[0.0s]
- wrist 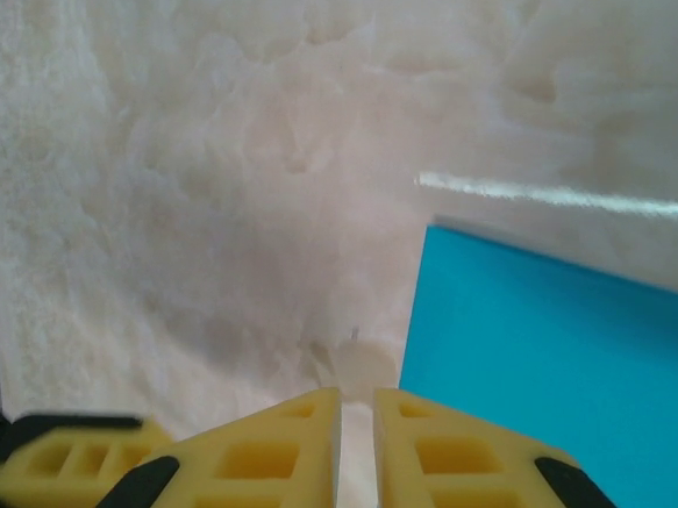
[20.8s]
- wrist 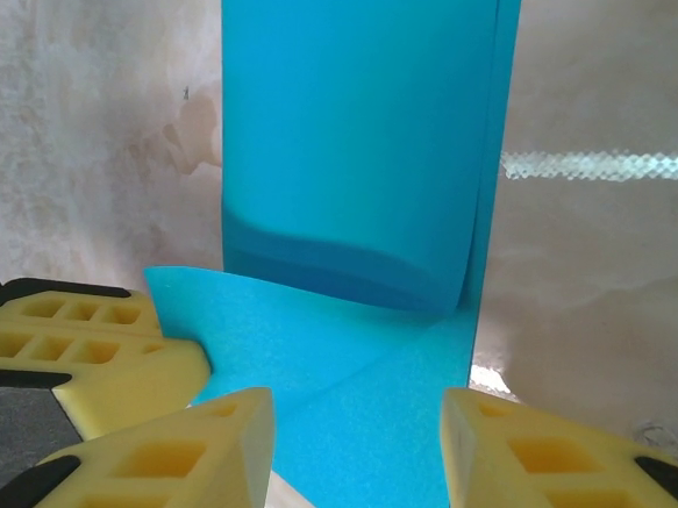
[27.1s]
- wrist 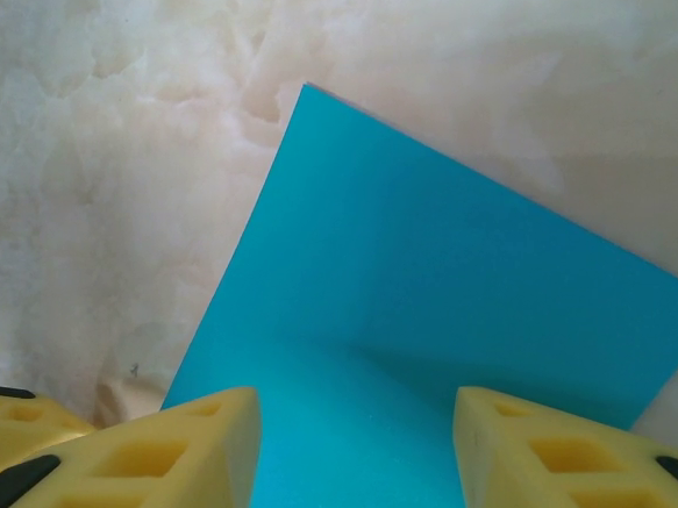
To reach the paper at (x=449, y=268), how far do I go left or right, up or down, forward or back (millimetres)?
Right by 19mm / up by 25mm / forward by 14mm.

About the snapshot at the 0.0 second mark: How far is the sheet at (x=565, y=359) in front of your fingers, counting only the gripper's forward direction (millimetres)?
20mm.

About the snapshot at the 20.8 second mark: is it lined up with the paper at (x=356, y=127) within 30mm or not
No.

